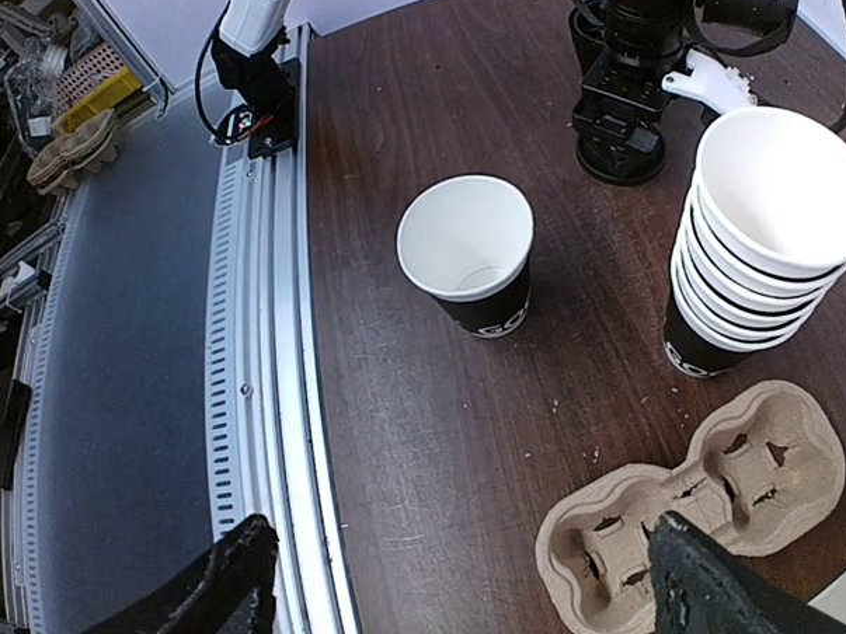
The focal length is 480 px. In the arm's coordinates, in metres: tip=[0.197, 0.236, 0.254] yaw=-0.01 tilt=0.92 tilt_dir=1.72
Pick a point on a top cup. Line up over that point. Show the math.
Top cup: at (787, 198)
Spot straight below the gripper: (535, 532)
Error right in the picture ≈ 0.137 m
Error up in the picture ≈ 0.120 m
Picture right, in the arm's axes = (cos(yaw), sin(yaw)) = (cos(-0.01), sin(-0.01)) = (1.000, -0.010)
Picture up, in the arm's axes = (-sin(yaw), cos(yaw)) = (0.010, 1.000)
Move = error right × picture right + error up × picture up = 0.137 × (1.000, -0.010) + 0.120 × (0.010, 1.000) = (0.138, 0.119) m
Target = tip + move = (0.197, 0.236) + (0.138, 0.119) = (0.335, 0.355) m
Distance to move = √(0.138² + 0.119²) = 0.182 m
Lined up before moving (within 0.02 m)? 0.182 ≥ 0.02, so no
